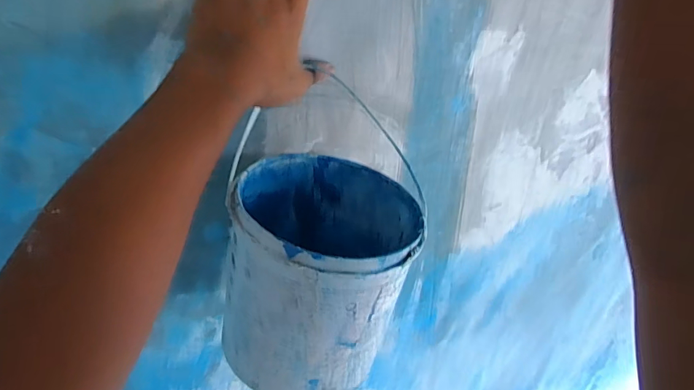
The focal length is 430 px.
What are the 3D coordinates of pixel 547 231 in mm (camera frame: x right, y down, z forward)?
(334, 63, 731)

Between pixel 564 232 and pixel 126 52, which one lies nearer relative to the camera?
pixel 126 52

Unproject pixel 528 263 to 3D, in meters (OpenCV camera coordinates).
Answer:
(0.315, 0.121, 0.754)

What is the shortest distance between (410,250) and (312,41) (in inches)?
8.51

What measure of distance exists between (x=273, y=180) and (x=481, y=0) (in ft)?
0.93

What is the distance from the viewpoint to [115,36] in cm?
33.9

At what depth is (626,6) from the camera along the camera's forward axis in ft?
0.89

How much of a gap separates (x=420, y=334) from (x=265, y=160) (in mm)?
466

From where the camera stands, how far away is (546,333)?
0.91 m

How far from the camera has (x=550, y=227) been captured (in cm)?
72.7

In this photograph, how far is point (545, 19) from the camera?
1.628 feet

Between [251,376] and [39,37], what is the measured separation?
337 mm

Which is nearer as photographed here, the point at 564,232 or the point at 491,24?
the point at 491,24

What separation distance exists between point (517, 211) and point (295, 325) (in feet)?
1.47

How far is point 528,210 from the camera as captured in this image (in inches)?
26.79

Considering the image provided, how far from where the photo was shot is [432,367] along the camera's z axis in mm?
821

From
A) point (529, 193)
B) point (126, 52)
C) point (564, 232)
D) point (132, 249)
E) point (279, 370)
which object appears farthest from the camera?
point (564, 232)

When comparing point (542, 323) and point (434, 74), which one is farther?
point (542, 323)

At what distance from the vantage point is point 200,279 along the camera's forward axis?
0.49 metres

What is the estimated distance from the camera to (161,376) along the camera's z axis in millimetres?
541

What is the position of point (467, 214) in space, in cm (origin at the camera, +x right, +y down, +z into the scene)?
(17.2, 2.9, 62.2)

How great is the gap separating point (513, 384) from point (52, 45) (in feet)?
3.50

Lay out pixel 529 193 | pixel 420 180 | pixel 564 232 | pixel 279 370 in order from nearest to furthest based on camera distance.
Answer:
pixel 279 370 → pixel 420 180 → pixel 529 193 → pixel 564 232
